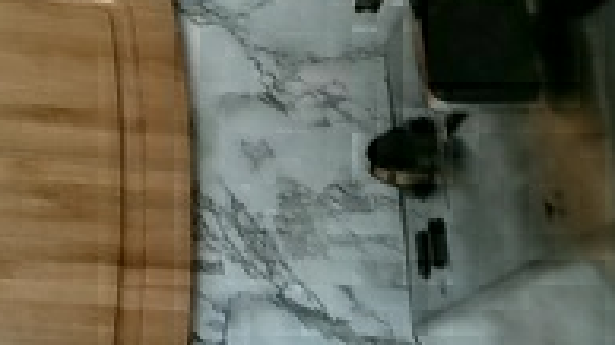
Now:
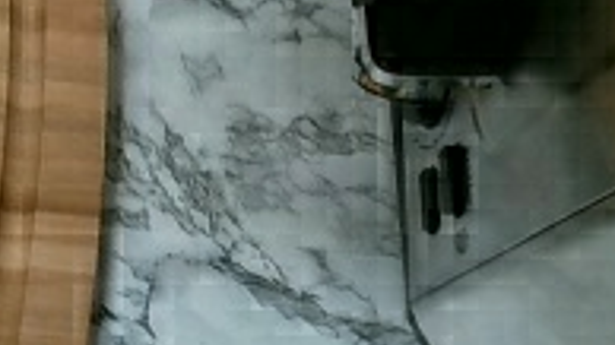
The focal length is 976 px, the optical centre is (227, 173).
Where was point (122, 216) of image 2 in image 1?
[203, 266]
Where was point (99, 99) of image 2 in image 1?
[185, 182]
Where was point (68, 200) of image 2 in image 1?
[167, 259]
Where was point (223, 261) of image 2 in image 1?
[278, 296]
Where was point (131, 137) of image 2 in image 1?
[207, 206]
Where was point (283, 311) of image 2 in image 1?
[324, 333]
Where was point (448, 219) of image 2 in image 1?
[434, 270]
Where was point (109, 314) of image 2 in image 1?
[198, 339]
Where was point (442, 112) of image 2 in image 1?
[428, 190]
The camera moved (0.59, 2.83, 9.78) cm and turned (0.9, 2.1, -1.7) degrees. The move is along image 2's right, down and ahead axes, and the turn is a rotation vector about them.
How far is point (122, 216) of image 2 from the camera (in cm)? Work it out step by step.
Match in image 1: (203, 266)
Lens distortion: small
Corrected for the turn = (203, 266) rotated by (-0.9, -2.1, 1.7) degrees = (164, 280)
Shift in y = 280 - 216 = 64 px
Pixels from centre = 280 - 173 = 107 px
Depth = (focal length * move down - pixels from centre * move ahead) / shift = (976 * 2.83 - 107 * 9.78) / 64 = (2762.08 - 1046.46) / 64 = 1715.62 / 64 = 26.8 cm
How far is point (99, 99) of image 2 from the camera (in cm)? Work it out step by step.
Match in image 1: (185, 182)
Lens distortion: small
Corrected for the turn = (185, 182) rotated by (-0.9, -2.1, 1.7) degrees = (149, 196)
Shift in y = 196 - 99 = 97 px
Pixels from centre = 196 - 173 = 23 px
Depth = (focal length * move down - pixels from centre * move ahead) / shift = (976 * 2.83 - 23 * 9.78) / 97 = (2762.08 - 224.94) / 97 = 2537.14 / 97 = 26.2 cm
